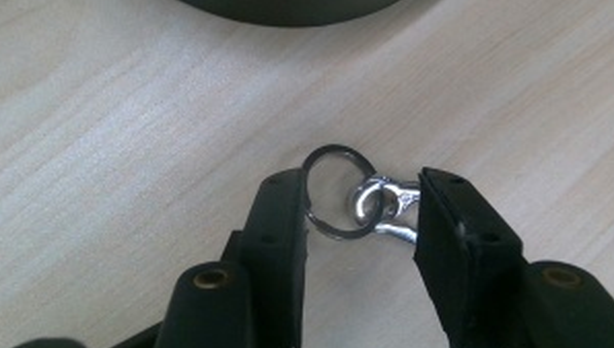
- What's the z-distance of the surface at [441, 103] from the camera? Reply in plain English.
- Along the camera's viewing axis, the surface at [441, 103] is 14.9 centimeters out.
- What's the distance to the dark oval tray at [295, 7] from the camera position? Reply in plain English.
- Seen from the camera, the dark oval tray at [295, 7] lies at a depth of 11.9 centimeters.
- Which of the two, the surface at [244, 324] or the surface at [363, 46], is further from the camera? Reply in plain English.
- Of the two, the surface at [244, 324] and the surface at [363, 46], the farther is the surface at [363, 46].
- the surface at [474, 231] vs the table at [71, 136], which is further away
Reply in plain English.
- Of the surface at [474, 231] and the table at [71, 136], the more remote from the camera is the table at [71, 136].
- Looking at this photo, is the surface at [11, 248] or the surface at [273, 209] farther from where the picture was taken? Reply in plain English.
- Between the surface at [273, 209] and the surface at [11, 248], the one that lies farther from the camera is the surface at [11, 248].
